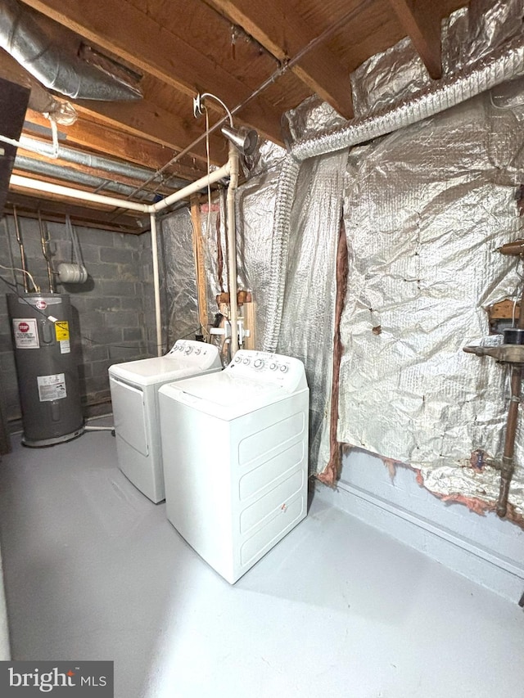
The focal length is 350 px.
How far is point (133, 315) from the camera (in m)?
3.488
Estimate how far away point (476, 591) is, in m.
1.529
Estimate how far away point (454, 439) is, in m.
1.544
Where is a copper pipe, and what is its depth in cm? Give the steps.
Location: (21, 251)
Edge pixels: (14, 206), (27, 292)
Apparent size = sqrt((27 - 14)^2 + (292 - 206)^2) = 87 px
Physical size ≈ 69.2 cm
Distance = focal length * physical size / apparent size = 350 * 69.2 / 87 = 278.4 cm
